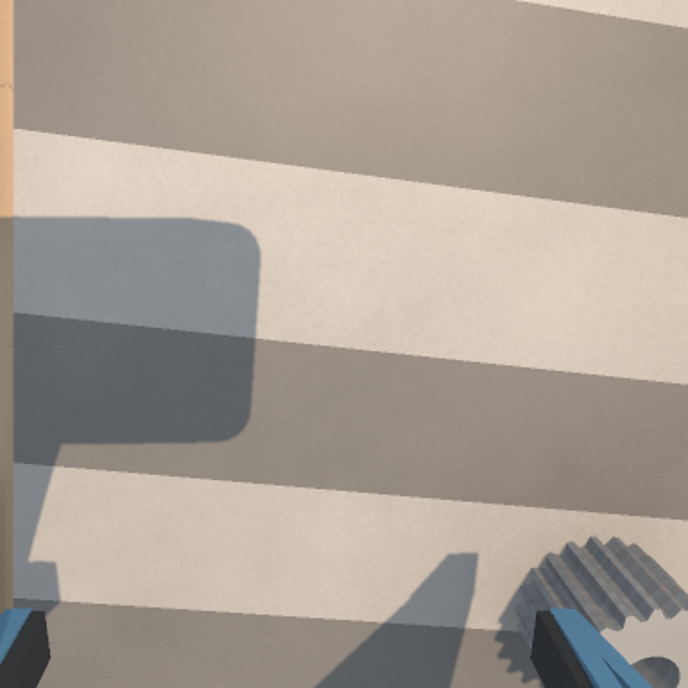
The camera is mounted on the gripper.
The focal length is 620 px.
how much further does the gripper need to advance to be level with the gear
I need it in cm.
0.9cm
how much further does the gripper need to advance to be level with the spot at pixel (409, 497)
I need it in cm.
2.6cm
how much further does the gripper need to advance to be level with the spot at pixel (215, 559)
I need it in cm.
2.4cm
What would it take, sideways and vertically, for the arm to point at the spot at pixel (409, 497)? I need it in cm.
right 2.3cm, then up 0.9cm
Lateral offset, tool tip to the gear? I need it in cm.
right 5.9cm
